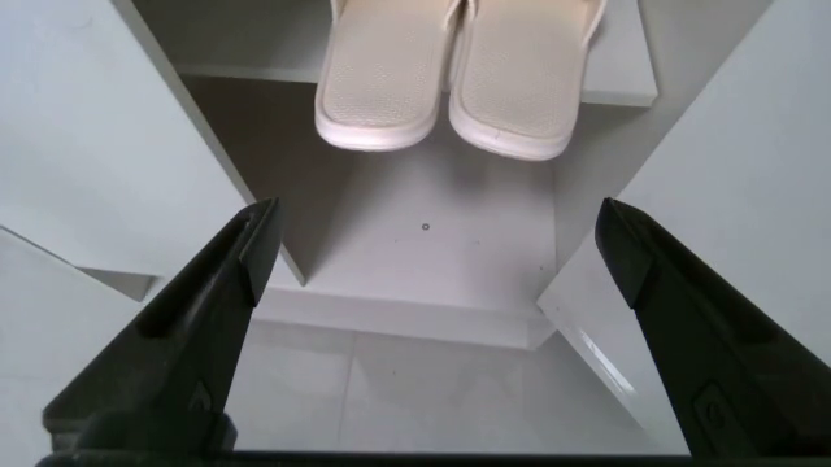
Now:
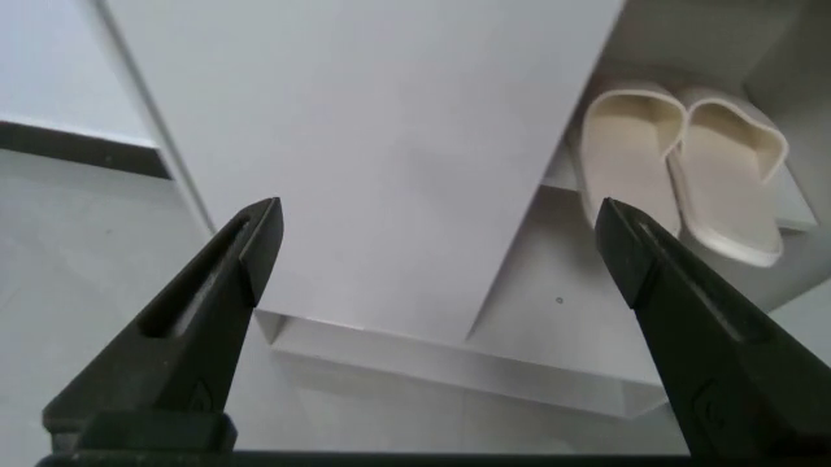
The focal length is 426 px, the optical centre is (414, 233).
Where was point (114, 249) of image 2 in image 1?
out of view
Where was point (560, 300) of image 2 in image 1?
[426, 226]
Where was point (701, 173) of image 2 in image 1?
[491, 38]
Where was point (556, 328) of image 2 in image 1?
[420, 260]
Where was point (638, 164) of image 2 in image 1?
[404, 35]
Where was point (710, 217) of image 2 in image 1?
[485, 97]
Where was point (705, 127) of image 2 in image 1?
out of view
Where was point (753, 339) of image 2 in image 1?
on the gripper
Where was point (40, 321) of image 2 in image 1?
out of view
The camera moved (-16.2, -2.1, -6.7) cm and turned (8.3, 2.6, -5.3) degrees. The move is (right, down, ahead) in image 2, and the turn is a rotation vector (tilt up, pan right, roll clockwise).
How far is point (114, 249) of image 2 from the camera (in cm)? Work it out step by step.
In image 1: out of view, so can't triangulate
Depth by eye ≈ 59.5 cm
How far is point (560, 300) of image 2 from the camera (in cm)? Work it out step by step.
In image 1: (426, 226)
Lens distortion: small
With the camera's turn undone = (426, 226) rotated by (-8.3, -2.6, 5.3) degrees = (404, 288)
Shift in x = 404 − 560 = -156 px
Pixels from centre = 404 − 414 = -10 px
Depth = (focal length × move right − pixels from centre × move ahead) / shift = (426 × (-16.2) − (-10) × (-6.7)) / (-156) = (-6901.2 − 67) / (-156) = -6968.2 / (-156) = 44.7 cm
